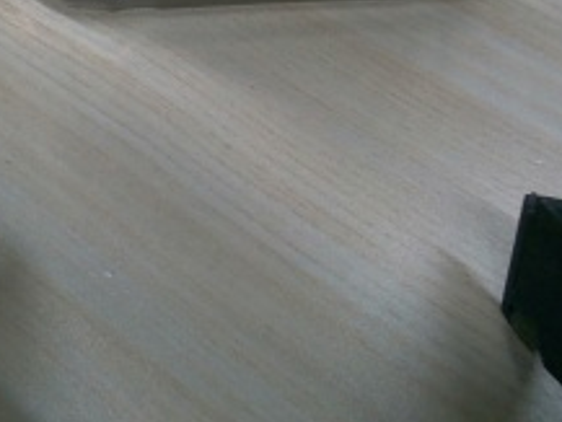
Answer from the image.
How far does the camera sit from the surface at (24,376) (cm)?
9
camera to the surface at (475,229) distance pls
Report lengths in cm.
11
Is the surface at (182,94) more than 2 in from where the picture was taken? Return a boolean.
True
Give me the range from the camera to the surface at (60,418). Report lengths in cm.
9
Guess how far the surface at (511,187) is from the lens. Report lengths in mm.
119
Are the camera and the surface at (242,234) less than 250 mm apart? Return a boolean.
True
